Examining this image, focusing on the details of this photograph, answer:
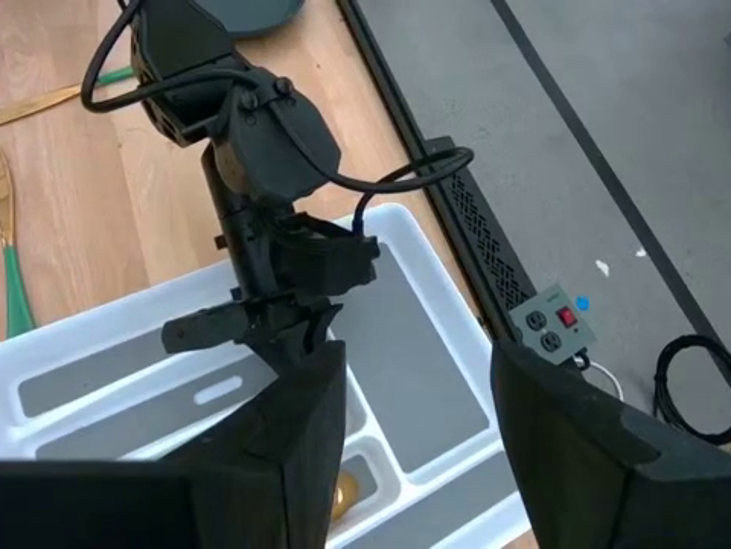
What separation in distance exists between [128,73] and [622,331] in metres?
1.481

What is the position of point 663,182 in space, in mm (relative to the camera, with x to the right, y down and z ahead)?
(1105, -342, 1810)

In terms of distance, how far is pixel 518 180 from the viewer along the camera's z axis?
1.703 metres

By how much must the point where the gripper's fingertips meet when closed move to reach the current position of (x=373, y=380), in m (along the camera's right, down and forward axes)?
(-0.004, 0.077, 0.343)

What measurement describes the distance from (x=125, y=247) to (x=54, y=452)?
0.186 meters

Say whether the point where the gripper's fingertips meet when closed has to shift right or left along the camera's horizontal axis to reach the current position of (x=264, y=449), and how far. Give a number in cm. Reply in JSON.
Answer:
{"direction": "left", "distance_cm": 2.5}

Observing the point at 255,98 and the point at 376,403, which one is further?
the point at 376,403

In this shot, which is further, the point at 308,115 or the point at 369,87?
the point at 369,87

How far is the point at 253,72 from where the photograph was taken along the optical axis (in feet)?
1.052

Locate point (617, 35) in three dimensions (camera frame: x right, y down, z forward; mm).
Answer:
(1106, -1045, 2143)

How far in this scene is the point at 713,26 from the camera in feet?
7.545

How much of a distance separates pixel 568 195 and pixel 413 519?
5.050ft

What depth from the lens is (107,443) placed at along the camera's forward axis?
0.397m

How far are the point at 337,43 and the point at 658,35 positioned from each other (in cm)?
220.7

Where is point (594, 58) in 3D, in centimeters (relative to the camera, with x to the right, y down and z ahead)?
(95.9, -90.1, 204.8)

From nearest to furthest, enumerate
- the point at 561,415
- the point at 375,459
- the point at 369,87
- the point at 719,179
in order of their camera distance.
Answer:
the point at 561,415, the point at 375,459, the point at 369,87, the point at 719,179

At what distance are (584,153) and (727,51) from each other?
1120 millimetres

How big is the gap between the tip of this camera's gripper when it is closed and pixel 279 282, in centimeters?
26.5

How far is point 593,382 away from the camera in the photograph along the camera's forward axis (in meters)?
1.425

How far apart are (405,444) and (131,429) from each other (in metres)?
0.229

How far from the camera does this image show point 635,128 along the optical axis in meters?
1.908

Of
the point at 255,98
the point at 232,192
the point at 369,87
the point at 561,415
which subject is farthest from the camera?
the point at 369,87

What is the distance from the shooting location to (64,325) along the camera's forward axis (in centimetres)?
40.8

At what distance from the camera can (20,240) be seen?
460mm

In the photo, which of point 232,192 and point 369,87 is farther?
point 369,87

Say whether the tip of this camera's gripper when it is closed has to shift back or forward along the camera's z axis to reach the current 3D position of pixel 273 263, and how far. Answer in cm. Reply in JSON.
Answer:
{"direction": "forward", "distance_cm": 25.2}

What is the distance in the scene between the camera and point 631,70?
2.052m
